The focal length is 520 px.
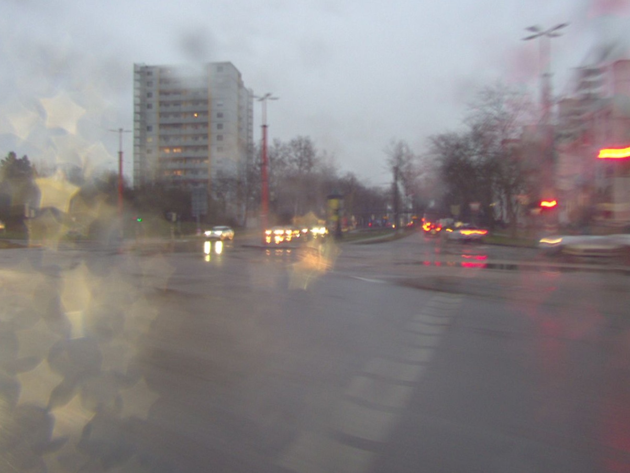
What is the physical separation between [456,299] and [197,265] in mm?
11705

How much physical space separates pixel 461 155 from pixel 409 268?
40.6 metres

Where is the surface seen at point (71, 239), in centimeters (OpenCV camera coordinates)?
(-3504, 45, 7414)

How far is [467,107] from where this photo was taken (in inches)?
2112

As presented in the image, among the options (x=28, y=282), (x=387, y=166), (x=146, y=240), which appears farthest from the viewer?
(x=146, y=240)

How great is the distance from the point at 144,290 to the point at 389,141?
60.0m

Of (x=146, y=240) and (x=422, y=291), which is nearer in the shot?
(x=422, y=291)

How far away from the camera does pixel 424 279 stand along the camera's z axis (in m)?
13.0

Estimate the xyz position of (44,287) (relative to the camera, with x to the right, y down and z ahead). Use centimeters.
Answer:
(-662, 120, 1267)

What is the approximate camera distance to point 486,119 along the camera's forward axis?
173 feet

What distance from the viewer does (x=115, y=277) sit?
1522 centimetres

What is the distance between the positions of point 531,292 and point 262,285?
6.00 m

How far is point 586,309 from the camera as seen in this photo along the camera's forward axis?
8597 millimetres

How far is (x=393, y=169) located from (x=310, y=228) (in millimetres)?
13706

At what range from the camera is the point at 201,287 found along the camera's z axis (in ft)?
40.8

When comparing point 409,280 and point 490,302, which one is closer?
point 490,302

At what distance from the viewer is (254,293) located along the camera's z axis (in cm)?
1079

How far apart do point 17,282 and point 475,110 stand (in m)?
49.2

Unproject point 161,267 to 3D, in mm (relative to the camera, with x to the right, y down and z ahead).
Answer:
(-5440, 1056, 18391)

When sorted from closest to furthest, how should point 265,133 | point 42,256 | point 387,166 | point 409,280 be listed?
point 409,280, point 42,256, point 265,133, point 387,166

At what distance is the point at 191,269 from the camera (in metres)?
17.6

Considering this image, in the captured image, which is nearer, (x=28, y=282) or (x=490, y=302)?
(x=490, y=302)

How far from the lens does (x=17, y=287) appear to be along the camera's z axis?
12753mm
